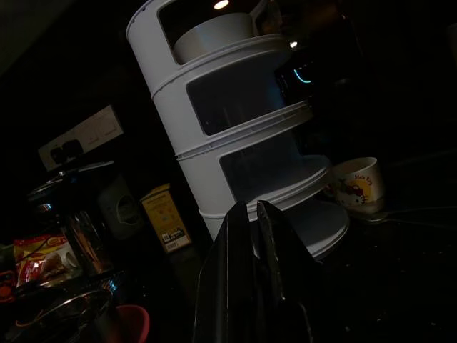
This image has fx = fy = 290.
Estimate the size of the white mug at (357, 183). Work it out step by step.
Real size ≈ 9.7 cm
Edges: (353, 159), (363, 211)
Apparent size = √((363 − 353)² + (211 − 159)²) = 53 px
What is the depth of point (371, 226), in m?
0.452
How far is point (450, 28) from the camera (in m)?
0.390
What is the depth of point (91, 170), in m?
0.600
